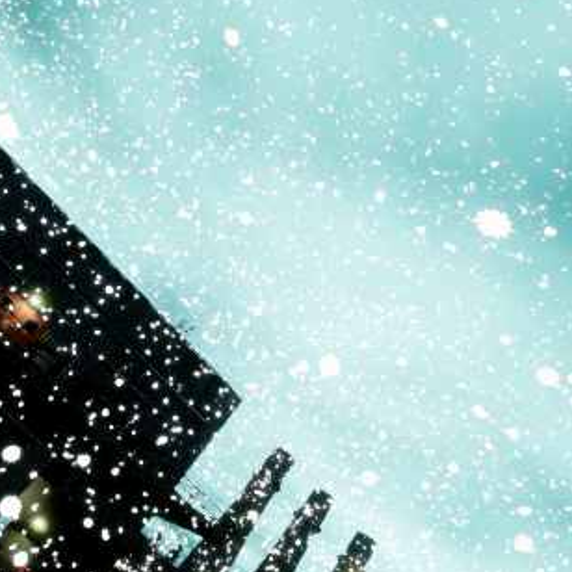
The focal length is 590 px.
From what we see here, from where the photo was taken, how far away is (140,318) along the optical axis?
109 feet

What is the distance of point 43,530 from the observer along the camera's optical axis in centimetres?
2886

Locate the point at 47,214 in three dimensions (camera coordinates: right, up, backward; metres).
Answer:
(-12.80, 3.67, -31.65)

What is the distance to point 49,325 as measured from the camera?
30670mm

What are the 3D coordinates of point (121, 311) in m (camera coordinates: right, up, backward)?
(-9.27, -1.53, -32.99)

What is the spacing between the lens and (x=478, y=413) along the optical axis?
26.8ft

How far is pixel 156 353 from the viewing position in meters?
33.7

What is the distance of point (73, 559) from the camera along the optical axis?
29367 mm

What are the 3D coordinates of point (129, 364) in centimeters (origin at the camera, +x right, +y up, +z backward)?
(-886, -454, -3283)

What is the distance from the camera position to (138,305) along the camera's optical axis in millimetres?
33363

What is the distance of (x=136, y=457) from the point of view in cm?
2890

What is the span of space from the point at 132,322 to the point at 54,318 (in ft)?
13.6

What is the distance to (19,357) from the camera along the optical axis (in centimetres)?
2675
